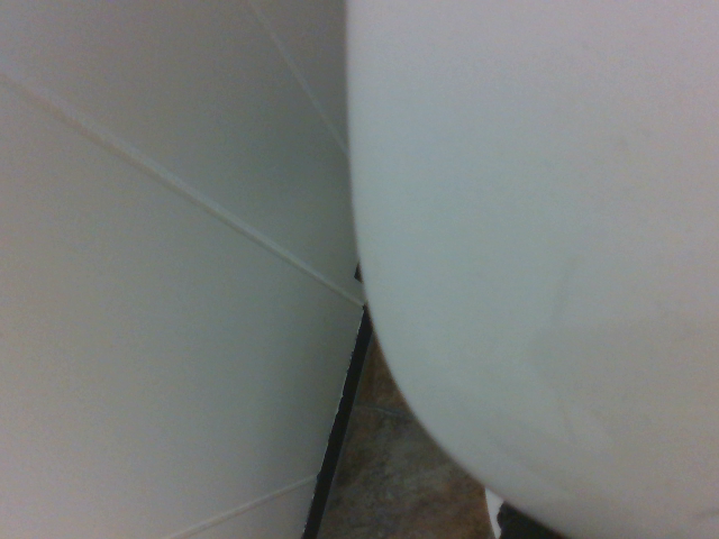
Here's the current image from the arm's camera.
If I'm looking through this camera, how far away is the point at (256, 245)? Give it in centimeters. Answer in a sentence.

The point at (256, 245) is at a depth of 46.9 cm.

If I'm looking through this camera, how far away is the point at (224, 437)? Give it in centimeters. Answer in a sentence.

The point at (224, 437) is at a depth of 48.4 cm.

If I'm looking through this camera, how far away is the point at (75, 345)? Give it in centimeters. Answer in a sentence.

The point at (75, 345) is at a depth of 31.5 cm.

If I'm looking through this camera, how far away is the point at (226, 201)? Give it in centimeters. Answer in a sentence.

The point at (226, 201) is at a depth of 41.5 cm.

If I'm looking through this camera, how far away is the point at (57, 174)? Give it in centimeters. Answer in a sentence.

The point at (57, 174) is at a depth of 28.3 cm.

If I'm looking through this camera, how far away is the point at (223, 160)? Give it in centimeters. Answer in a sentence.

The point at (223, 160) is at a depth of 40.1 cm.

